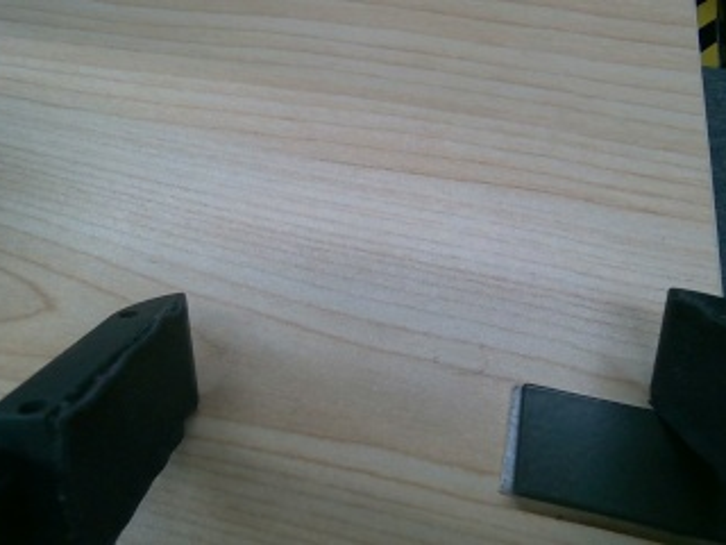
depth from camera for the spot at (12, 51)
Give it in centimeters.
15.5 centimeters
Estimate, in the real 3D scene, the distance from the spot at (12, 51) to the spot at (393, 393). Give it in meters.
0.157 meters
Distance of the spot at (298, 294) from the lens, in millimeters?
115 millimeters
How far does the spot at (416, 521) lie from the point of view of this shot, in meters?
0.092 meters
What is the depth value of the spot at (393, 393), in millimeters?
104 millimeters
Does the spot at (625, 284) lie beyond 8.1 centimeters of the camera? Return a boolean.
True
